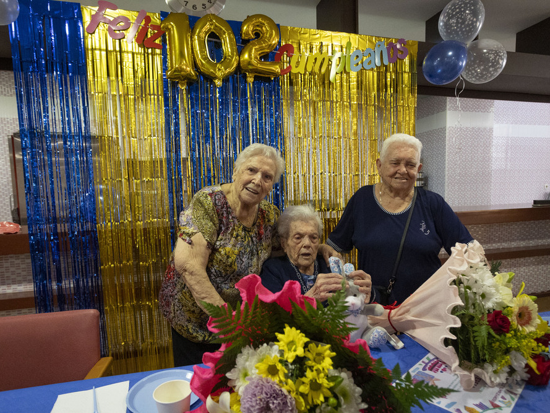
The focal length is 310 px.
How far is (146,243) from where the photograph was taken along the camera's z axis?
242 cm

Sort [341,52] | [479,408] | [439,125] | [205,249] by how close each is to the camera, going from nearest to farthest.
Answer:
[479,408] < [205,249] < [341,52] < [439,125]

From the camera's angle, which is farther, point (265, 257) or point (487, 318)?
point (265, 257)

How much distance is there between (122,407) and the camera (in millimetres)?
1016

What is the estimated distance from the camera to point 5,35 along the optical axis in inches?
85.6

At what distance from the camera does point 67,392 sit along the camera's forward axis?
3.60ft

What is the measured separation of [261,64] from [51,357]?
2.26 metres

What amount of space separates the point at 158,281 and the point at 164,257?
0.20m

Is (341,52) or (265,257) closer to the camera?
(265,257)

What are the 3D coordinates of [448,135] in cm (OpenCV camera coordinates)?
(261, -107, 476)

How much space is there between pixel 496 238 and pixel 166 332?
3.63 meters

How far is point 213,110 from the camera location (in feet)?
8.11

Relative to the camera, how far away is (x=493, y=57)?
8.87 feet

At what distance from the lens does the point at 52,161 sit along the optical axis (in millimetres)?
2221

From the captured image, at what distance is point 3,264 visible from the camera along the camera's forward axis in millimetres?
2312

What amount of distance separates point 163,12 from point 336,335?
259 centimetres

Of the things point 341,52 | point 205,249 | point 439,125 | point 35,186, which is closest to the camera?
point 205,249

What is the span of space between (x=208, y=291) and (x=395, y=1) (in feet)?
12.6

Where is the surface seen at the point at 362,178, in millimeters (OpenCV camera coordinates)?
(808, -258, 2919)

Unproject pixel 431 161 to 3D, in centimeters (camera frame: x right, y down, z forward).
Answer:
(252, -73, 509)

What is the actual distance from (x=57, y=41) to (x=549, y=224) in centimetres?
528

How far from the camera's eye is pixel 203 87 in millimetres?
2426
